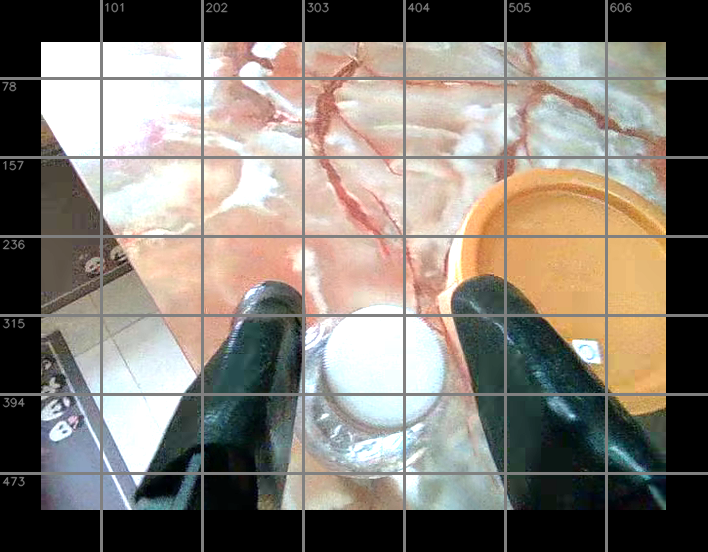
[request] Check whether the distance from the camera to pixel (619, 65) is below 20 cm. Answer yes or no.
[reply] no
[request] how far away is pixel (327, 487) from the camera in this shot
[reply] 19.9 cm
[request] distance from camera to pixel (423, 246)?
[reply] 25.9 cm
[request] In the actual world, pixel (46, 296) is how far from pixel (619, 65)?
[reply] 121.9 cm
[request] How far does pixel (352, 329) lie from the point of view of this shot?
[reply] 9.2 cm
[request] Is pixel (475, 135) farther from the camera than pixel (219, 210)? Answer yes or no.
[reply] yes
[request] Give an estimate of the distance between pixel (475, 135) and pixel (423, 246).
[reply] 10.9 cm
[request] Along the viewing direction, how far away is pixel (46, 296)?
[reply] 98.0 cm
